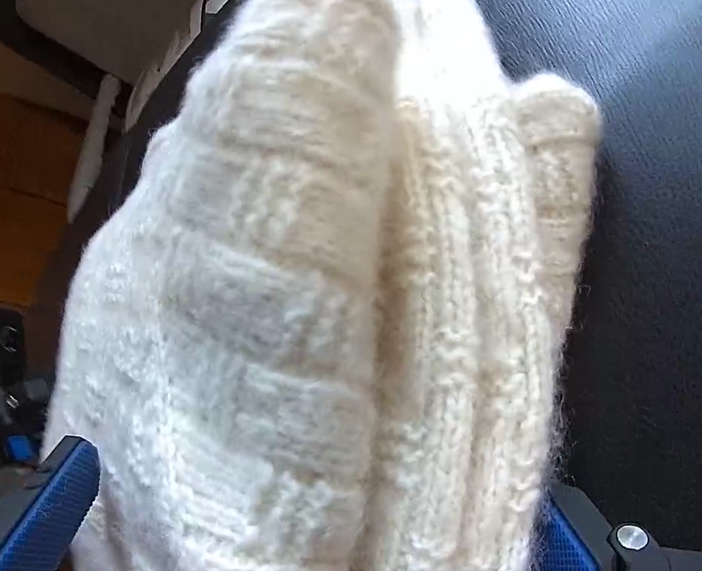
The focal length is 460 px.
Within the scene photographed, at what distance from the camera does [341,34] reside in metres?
0.079

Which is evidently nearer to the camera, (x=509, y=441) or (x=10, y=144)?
(x=509, y=441)

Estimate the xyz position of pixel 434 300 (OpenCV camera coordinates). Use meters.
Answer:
(0.016, 0.003, 0.088)

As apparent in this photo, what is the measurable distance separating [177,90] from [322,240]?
398 millimetres

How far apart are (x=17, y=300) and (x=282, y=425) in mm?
1408

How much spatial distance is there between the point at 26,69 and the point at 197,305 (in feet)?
5.578

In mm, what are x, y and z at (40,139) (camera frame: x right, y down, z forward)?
(-1070, -529, 1300)

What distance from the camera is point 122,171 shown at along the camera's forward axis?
1.584ft

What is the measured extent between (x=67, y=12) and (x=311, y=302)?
1.209m

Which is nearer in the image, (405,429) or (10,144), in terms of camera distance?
(405,429)

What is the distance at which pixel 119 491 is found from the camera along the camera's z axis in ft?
0.320

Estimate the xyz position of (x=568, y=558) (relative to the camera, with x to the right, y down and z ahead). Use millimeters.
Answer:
(47, 55, 76)

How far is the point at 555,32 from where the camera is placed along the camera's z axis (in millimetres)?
125

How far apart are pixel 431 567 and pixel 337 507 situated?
0.081 ft

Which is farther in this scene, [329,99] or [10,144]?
[10,144]

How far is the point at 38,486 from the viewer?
78 millimetres

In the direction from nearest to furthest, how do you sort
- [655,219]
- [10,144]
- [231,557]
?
[231,557], [655,219], [10,144]

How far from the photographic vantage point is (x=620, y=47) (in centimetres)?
10.7

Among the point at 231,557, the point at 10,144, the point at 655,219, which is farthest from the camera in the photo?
the point at 10,144

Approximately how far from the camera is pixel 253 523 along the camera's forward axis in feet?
0.250

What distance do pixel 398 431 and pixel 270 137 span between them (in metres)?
0.059

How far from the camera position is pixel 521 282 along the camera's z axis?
91 mm

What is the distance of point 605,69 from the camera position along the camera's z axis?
0.363 feet
